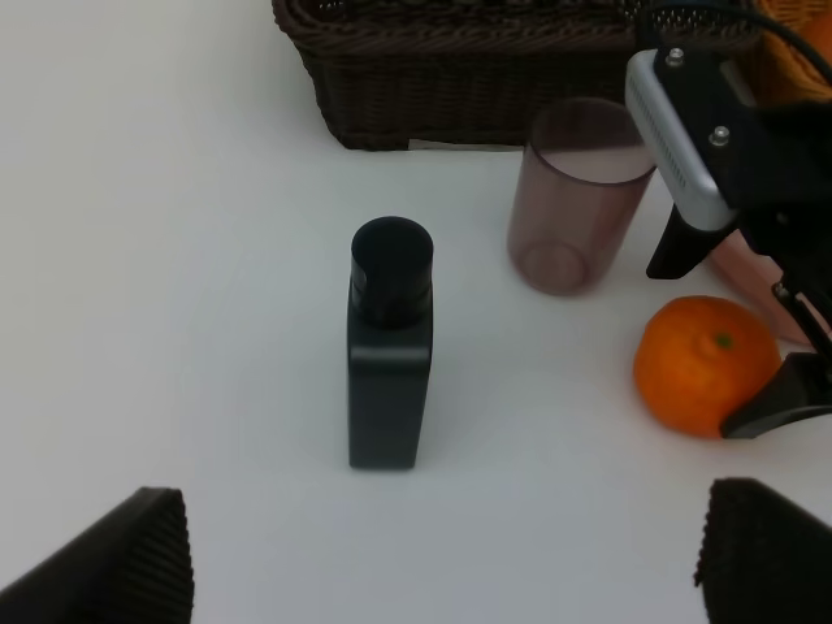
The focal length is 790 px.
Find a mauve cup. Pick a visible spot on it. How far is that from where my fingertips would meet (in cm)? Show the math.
Where the fingertips would meet: pixel (444, 508), depth: about 12.4 cm
Mauve cup: pixel (579, 195), depth: about 38.8 cm
Ahead = object depth - fingertip depth = 38.8 - 12.4 = 26.4 cm
Right of the fingertips: about 7.3 cm
Down from the fingertips: about -8.9 cm
Total distance = sqrt(ahead^2 + right^2 + down^2) = sqrt(26.4^2 + 7.3^2 + (-8.9)^2) = 28.8 cm
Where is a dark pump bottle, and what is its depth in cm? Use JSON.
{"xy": [391, 352], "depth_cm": 29.6}
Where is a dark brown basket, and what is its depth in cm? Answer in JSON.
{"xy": [429, 78], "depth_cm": 47.3}
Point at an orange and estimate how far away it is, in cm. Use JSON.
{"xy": [705, 365], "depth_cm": 38.6}
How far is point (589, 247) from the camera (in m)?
0.428
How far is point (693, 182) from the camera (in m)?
0.297
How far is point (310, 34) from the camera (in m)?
0.435
